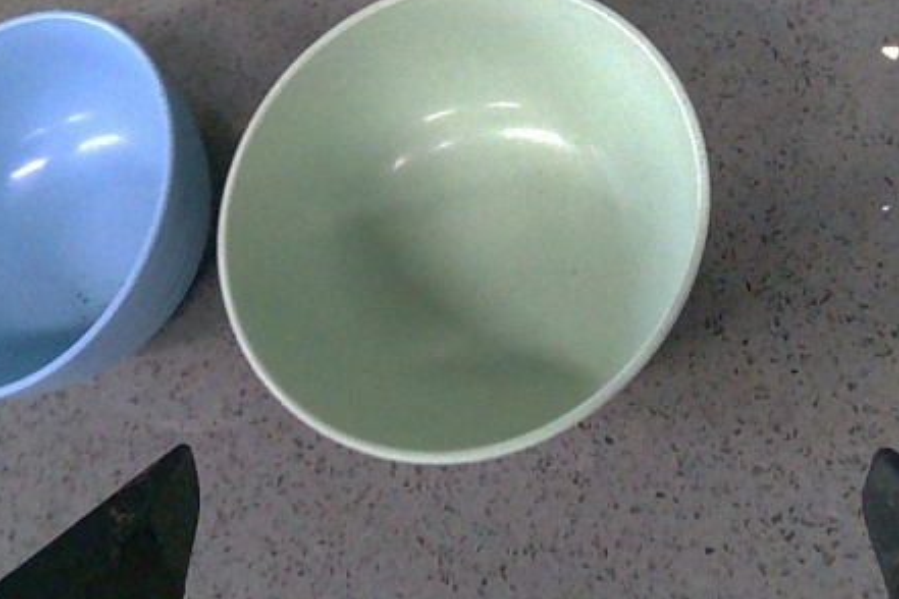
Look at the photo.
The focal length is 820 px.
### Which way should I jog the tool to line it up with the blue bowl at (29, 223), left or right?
left

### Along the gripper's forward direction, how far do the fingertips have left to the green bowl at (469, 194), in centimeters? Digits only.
16.8

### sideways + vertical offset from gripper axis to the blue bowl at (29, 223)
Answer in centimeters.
left: 17.1; down: 6.7

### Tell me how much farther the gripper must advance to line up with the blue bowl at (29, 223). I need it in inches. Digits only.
8.2

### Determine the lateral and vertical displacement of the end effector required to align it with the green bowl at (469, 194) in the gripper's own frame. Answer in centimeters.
left: 0.1; down: 3.7

